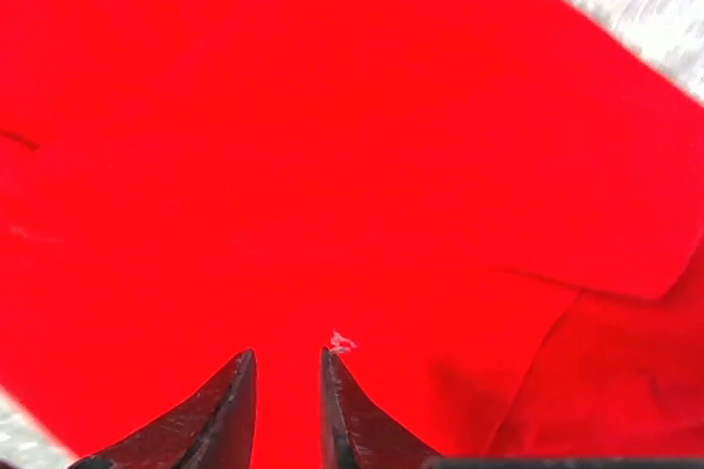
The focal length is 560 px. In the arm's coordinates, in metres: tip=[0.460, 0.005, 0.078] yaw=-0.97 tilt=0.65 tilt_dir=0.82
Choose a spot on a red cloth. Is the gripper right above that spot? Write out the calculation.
Red cloth: pixel (126, 173)
Spot straight below the gripper: (316, 313)
Error right in the picture ≈ -0.068 m
Error up in the picture ≈ 0.049 m
Picture right, in the arm's axes = (cos(yaw), sin(yaw)) = (cos(-0.97), sin(-0.97)) = (0.565, -0.825)
Picture up, in the arm's axes = (-sin(yaw), cos(yaw)) = (0.825, 0.565)
Move = error right × picture right + error up × picture up = -0.068 × (0.565, -0.825) + 0.049 × (0.825, 0.565) = (0.002, 0.084) m
Goal = tip + move = (0.460, 0.005) + (0.002, 0.084) = (0.462, 0.089) m
Distance to move = √(0.002² + 0.084²) = 0.084 m
Lined up (within 0.02 m)? 0.084 ≥ 0.02, so no
